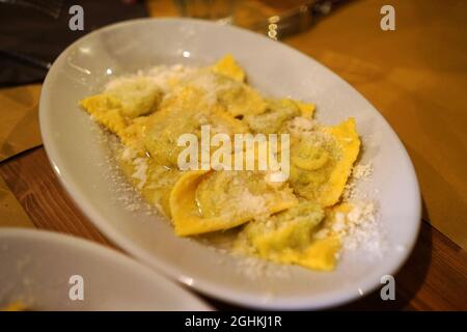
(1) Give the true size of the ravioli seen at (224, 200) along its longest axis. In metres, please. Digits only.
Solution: 0.077
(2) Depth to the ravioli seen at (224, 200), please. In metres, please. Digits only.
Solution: 0.412
